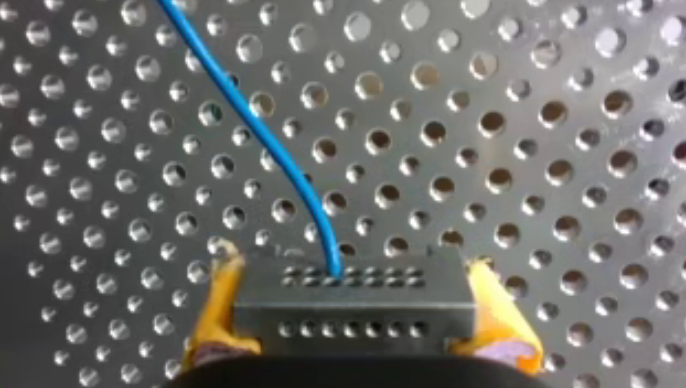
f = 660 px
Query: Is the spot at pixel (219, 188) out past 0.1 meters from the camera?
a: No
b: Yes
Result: b
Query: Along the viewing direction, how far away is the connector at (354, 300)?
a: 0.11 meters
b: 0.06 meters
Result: a
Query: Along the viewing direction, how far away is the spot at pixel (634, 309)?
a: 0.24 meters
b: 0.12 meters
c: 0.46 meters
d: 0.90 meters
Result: a
